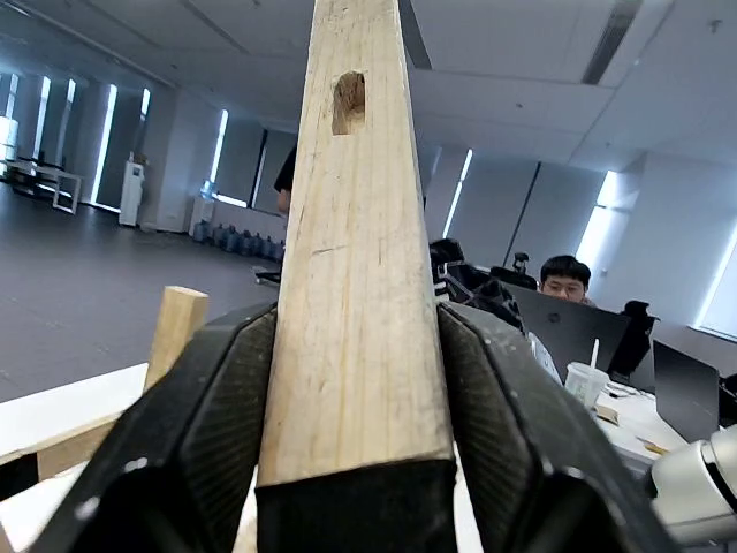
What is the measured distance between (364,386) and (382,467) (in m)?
0.016

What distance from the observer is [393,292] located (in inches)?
3.40

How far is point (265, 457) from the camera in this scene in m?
0.072

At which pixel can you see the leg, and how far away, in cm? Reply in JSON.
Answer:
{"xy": [358, 230], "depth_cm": 9.9}

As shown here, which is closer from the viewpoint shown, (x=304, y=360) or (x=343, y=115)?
(x=304, y=360)

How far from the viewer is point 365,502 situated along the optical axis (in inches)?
2.54

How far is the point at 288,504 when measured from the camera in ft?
0.219

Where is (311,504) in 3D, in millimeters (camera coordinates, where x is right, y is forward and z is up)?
(-11, 66, -39)

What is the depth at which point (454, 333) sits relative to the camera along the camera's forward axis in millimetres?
81

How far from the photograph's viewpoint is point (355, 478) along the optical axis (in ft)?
0.218

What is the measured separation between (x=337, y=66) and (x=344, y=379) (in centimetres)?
12.1

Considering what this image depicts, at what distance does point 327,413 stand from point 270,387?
0.051 feet

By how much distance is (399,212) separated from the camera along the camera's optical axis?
0.099 m

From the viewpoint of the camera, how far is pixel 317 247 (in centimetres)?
9.9

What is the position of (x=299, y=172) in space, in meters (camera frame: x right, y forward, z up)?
(-0.023, 0.116, 0.041)

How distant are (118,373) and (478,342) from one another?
0.648 metres

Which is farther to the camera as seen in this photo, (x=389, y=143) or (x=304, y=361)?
(x=389, y=143)
